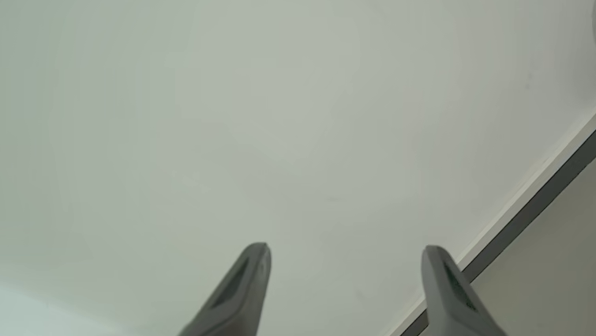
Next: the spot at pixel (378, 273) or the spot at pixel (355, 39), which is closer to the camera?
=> The spot at pixel (355, 39)
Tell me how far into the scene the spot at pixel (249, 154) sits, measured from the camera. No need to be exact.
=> 0.74m
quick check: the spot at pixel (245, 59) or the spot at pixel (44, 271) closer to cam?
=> The spot at pixel (245, 59)
